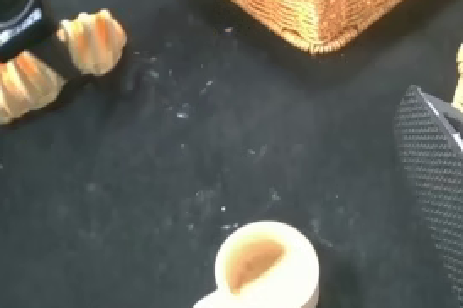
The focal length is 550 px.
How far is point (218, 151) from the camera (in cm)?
39.5
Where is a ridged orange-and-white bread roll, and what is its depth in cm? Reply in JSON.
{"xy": [26, 82], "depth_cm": 44.3}
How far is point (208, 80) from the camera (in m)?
0.436
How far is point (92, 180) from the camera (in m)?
0.411
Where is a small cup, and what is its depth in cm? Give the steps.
Pixel: (250, 283)
Edge pixels: (215, 271), (317, 284)
Apparent span = √((317 - 215)² + (284 - 271)²) = 103 px
Real span ≈ 5.6 cm
Distance from the camera = focal length · real span / apparent span = 550 · 5.6 / 103 = 29.9 cm
